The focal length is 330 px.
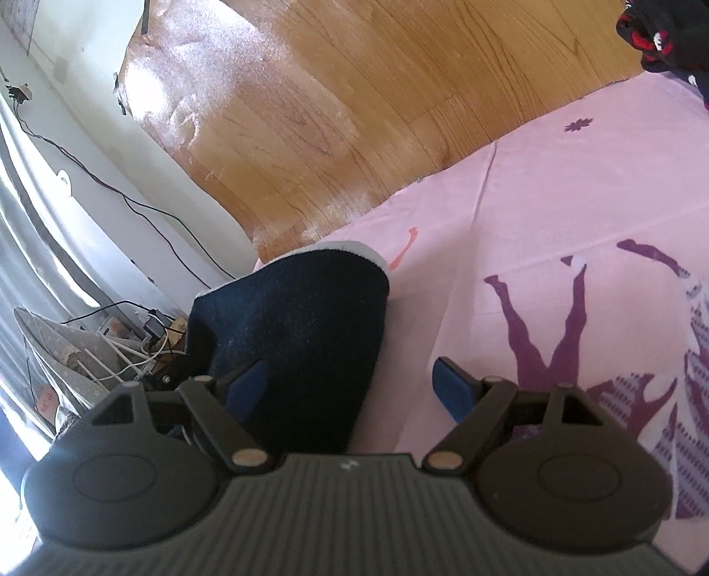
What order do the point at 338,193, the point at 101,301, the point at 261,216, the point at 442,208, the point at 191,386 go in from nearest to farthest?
the point at 191,386 < the point at 442,208 < the point at 338,193 < the point at 261,216 < the point at 101,301

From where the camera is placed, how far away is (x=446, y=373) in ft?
0.38

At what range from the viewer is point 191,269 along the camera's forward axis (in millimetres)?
691

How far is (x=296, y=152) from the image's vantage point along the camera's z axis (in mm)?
439

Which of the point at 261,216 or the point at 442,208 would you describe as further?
the point at 261,216

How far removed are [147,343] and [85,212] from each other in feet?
1.12

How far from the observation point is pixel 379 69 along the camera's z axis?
0.32 meters

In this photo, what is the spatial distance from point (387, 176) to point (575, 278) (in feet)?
1.07

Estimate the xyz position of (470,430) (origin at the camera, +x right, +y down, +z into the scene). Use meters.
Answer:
(0.027, 0.031, 0.066)

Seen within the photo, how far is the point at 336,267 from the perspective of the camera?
0.18 meters

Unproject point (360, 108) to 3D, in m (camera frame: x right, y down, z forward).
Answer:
(0.011, -0.224, 0.364)

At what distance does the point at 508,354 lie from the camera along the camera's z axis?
0.14 metres

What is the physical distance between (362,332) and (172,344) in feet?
1.97

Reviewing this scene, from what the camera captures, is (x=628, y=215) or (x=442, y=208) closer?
(x=628, y=215)

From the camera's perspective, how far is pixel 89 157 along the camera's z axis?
0.55 m

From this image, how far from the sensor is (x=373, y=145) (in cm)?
39.5

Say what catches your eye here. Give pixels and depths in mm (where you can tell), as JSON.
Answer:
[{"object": "dark red-patterned garment", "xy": [665, 35]}, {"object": "drying rack", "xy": [89, 349], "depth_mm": 603}]

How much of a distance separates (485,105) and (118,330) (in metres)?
0.98
